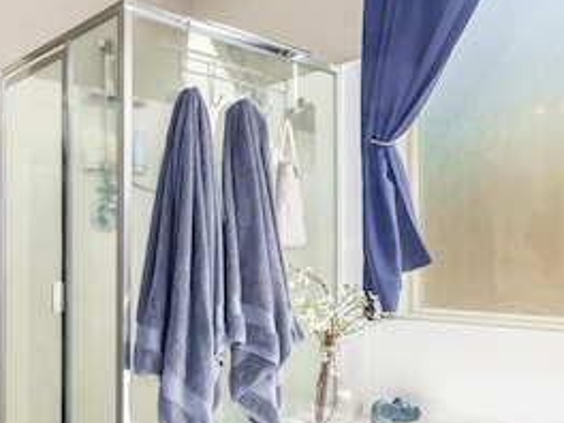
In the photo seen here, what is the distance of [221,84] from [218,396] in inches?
41.8

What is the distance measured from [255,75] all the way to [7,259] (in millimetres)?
1239

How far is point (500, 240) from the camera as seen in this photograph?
2.17 meters

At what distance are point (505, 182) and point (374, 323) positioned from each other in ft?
2.19

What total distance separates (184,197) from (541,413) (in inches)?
48.7

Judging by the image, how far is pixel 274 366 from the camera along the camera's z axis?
200 cm

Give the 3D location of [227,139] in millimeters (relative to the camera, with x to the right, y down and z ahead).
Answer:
(-182, -229, 2166)

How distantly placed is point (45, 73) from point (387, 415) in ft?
5.67

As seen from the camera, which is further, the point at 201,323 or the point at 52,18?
the point at 52,18

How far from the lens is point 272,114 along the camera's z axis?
8.10 feet

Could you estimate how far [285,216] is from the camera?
238 cm

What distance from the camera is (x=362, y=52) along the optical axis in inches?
96.1

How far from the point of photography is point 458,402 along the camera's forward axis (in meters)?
2.14

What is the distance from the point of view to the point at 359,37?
253cm

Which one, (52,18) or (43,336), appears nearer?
(43,336)

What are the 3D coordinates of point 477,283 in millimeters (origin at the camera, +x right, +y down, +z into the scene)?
(654, 246, 2218)

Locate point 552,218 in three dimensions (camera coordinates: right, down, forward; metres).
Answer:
(0.83, 0.03, 2.06)

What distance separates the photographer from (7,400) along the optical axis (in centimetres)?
255

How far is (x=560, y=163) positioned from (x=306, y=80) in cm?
98

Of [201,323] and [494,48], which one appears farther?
[494,48]

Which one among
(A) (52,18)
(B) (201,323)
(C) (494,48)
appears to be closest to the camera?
(B) (201,323)

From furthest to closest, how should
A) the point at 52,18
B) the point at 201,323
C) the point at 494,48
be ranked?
the point at 52,18
the point at 494,48
the point at 201,323

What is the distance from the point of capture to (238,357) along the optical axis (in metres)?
2.04
